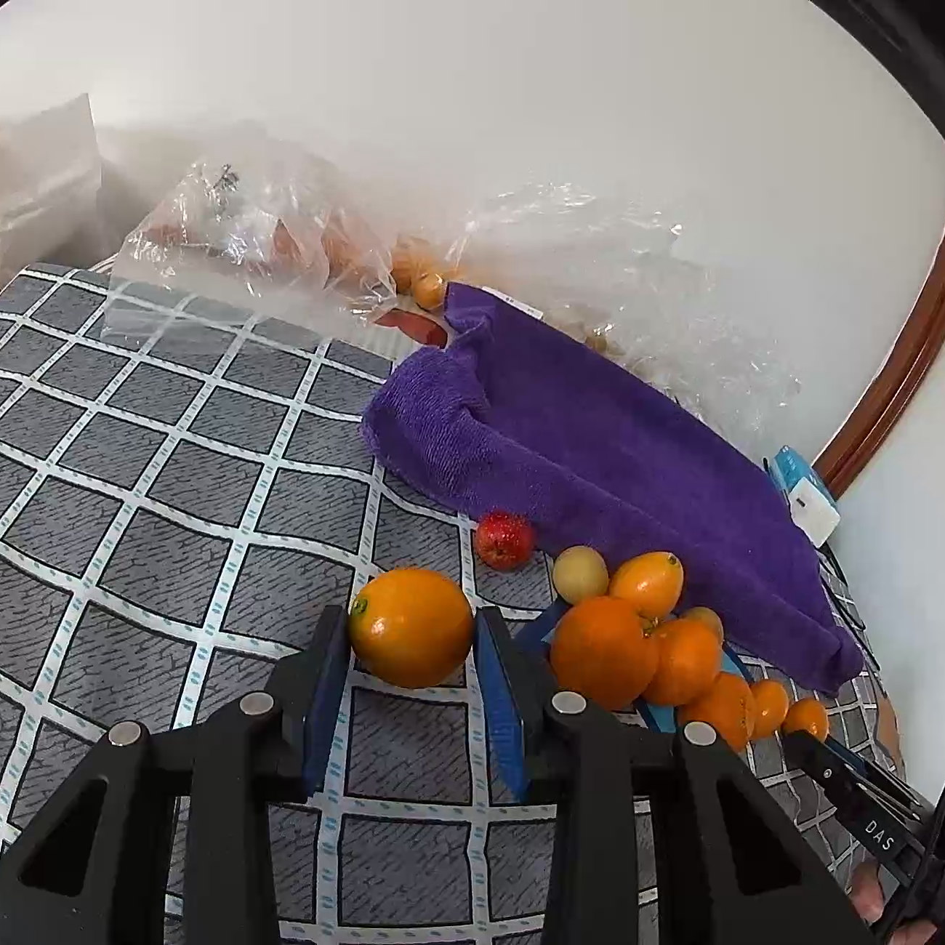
Ignore everything else; how wide is the red strawberry? (Unit: inches) Format: JSON
Answer:
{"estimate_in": 1.0}
please estimate depth for the purple towel
(Unit: inches) Format: JSON
Answer:
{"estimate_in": 10.2}
nearer the camera? the orange located at x=411, y=624 or the yellow-green fruit located at x=581, y=572
Format: JSON
Answer:
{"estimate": "orange"}
